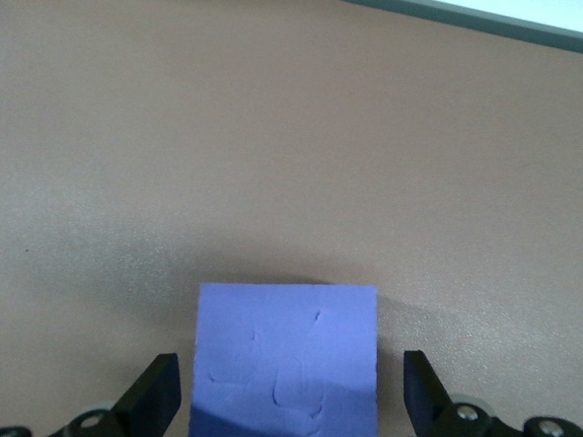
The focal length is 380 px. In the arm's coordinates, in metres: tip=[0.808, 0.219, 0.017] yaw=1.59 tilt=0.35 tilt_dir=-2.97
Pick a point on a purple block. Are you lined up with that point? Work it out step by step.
Purple block: at (286, 366)
Going straight down, the gripper lands at: (293, 357)
Gap right in the picture ≈ 0.002 m
Gap up in the picture ≈ 0.002 m
Picture right, in the arm's axes = (cos(yaw), sin(yaw)) = (cos(1.59), sin(1.59)) = (-0.019, 1.000)
Picture up, in the arm's axes = (-sin(yaw), cos(yaw)) = (-1.000, -0.019)
Move = gap right × picture right + gap up × picture up = 0.002 × (-0.019, 1.000) + 0.002 × (-1.000, -0.019) = (-0.002, 0.002) m
New position = tip + move = (0.808, 0.219) + (-0.002, 0.002) = (0.806, 0.221) m
Distance to move = √((-0.002)² + 0.002²) = 0.003 m
Lined up (within 0.02 m)? 0.003 < 0.02, so yes
